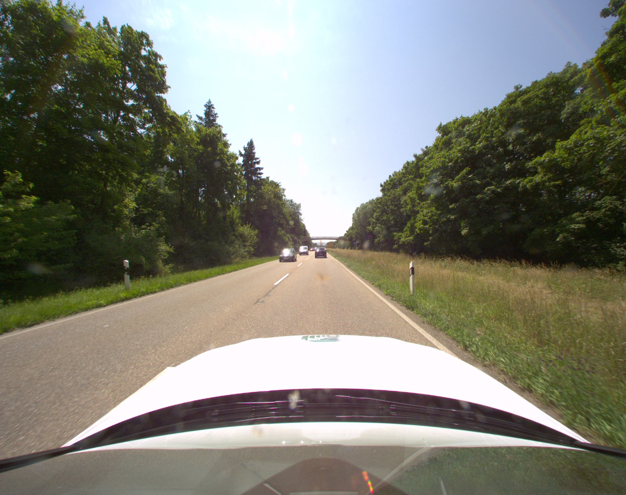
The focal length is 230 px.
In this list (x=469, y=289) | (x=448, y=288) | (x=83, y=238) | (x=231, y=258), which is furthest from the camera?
(x=231, y=258)

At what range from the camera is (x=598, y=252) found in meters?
14.9

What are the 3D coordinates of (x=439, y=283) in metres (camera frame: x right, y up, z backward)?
(4.65, -1.39, -8.92)

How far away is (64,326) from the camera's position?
4.71 metres

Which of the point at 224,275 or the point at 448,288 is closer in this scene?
the point at 448,288

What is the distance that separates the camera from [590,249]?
51.1 ft

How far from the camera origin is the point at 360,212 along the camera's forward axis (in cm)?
6424

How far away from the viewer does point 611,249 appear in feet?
40.8

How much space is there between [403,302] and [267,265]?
17037 mm

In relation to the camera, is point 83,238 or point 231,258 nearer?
point 83,238

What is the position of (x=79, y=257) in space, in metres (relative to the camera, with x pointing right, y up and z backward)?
(-10.58, -0.50, -10.42)

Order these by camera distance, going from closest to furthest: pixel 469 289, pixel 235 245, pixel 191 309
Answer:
1. pixel 191 309
2. pixel 469 289
3. pixel 235 245

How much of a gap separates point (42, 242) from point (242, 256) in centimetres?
2266

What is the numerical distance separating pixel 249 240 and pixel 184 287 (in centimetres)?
2563

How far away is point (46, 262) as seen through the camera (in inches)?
364

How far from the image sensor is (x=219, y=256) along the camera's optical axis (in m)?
23.4

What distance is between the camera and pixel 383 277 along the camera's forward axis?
1124cm

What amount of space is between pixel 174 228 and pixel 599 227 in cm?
3262

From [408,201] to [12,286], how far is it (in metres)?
35.6

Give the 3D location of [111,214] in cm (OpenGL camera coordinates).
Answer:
(-1398, 214, -1589)

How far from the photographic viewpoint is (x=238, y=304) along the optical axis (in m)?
6.40

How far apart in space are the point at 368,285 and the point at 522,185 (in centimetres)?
1443

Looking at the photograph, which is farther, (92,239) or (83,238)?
(83,238)
